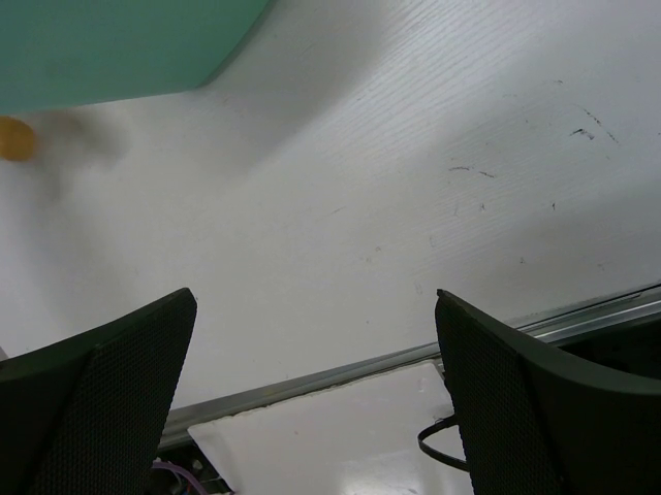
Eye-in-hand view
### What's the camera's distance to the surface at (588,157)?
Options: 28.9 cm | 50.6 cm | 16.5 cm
28.9 cm

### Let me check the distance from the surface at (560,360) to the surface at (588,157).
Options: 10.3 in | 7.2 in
10.3 in

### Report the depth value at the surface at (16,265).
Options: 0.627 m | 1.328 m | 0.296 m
0.627 m

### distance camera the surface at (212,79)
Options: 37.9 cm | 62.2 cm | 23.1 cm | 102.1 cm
37.9 cm

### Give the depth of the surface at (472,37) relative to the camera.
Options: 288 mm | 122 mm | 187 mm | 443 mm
288 mm

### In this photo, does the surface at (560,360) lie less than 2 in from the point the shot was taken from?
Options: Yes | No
No

